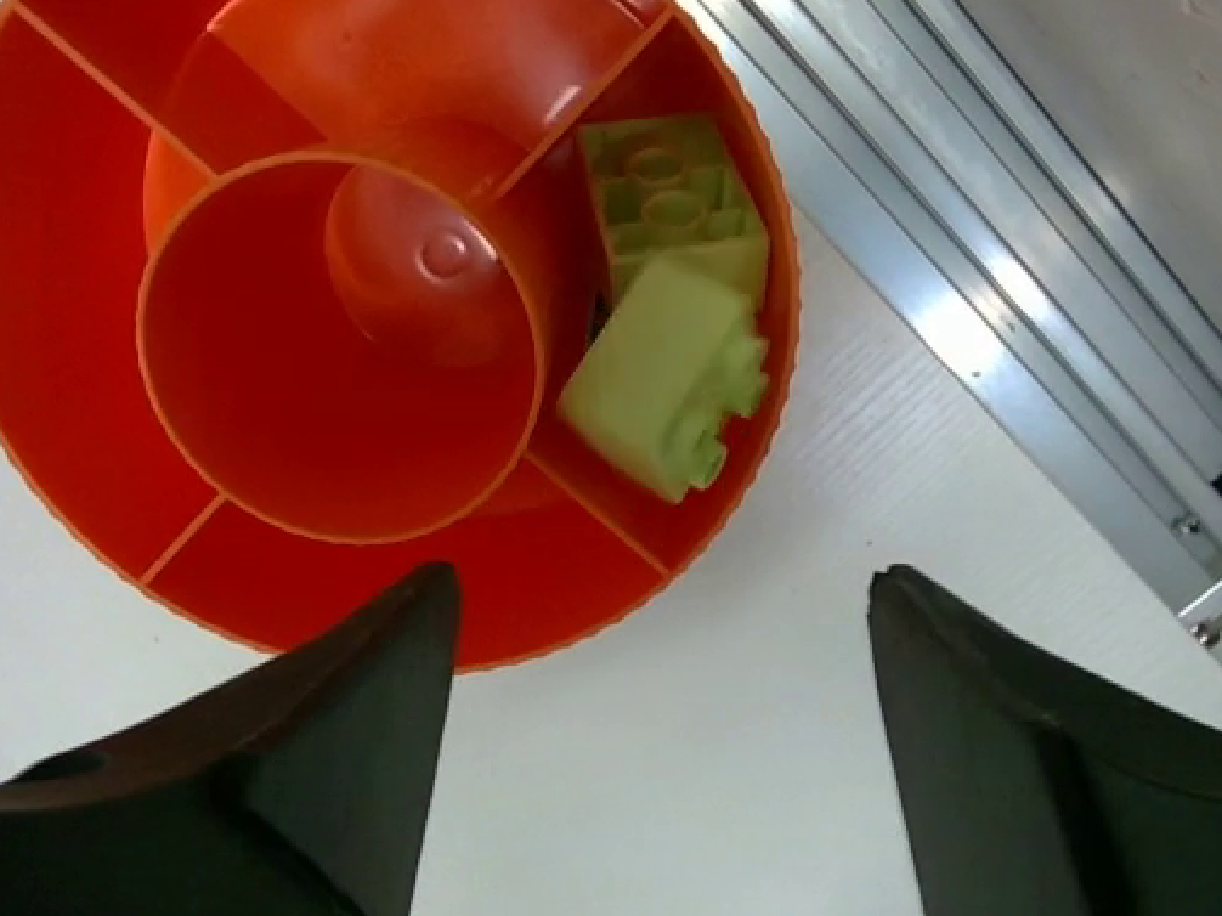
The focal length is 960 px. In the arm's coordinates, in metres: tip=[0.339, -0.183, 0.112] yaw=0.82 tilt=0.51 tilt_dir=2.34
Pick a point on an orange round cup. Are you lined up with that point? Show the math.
Orange round cup: at (278, 270)
Going straight down, the gripper lands at: (659, 501)
Error right in the image ~ -0.077 m
Error up in the image ~ 0.037 m
Image right, in the arm's axes = (cos(yaw), sin(yaw)) = (cos(0.82), sin(0.82)) = (0.682, 0.731)
Image up, in the arm's axes = (-sin(yaw), cos(yaw)) = (-0.731, 0.682)
Move = error right * image right + error up * image up = -0.077 * (0.682, 0.731) + 0.037 * (-0.731, 0.682) = (-0.080, -0.031) m
Target = tip + move = (0.339, -0.183) + (-0.080, -0.031) = (0.259, -0.214) m
Distance to move = sqrt((-0.080)**2 + (-0.031)**2) = 0.086 m
Lined up (within 0.02 m)? 0.086 >= 0.02, so no
